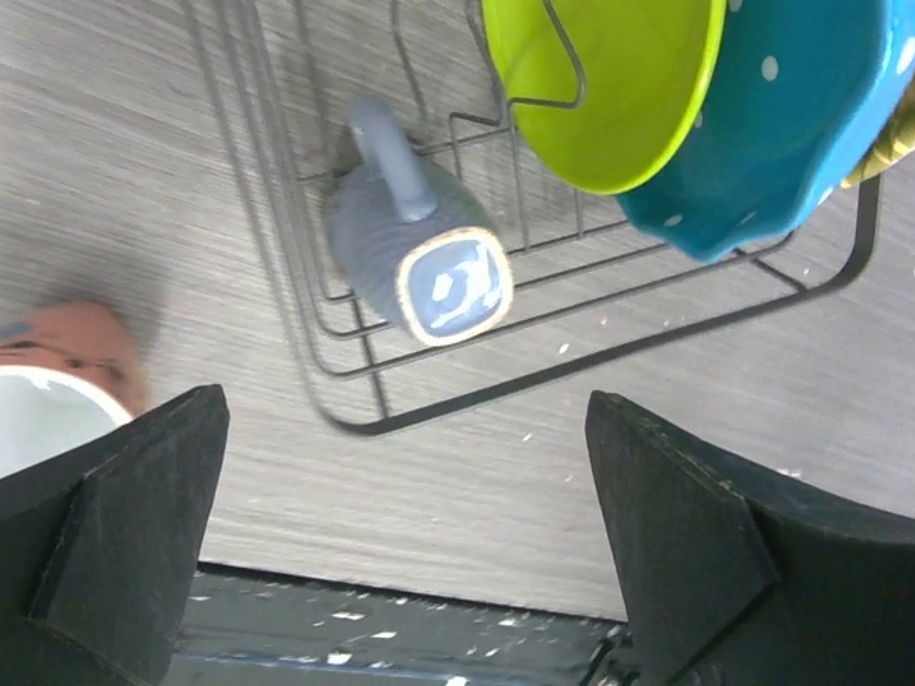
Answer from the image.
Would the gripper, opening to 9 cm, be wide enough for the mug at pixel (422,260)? Yes.
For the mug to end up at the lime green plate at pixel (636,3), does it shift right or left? right
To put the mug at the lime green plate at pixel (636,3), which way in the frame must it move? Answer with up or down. up
